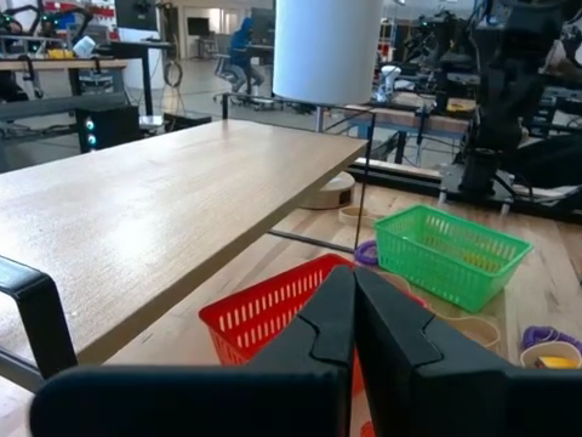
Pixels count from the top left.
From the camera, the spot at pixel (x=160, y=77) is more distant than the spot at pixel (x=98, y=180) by 3.63 m.
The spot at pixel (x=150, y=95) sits 3.75 m from the camera.
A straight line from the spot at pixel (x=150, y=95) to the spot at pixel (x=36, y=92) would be 0.90 m long.
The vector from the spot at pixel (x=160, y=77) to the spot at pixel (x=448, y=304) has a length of 4.08 m.
